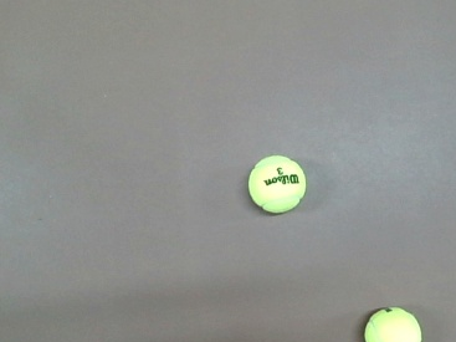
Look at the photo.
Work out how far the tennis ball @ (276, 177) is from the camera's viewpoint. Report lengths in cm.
55.4 centimetres
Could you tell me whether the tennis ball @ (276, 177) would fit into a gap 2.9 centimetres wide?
No
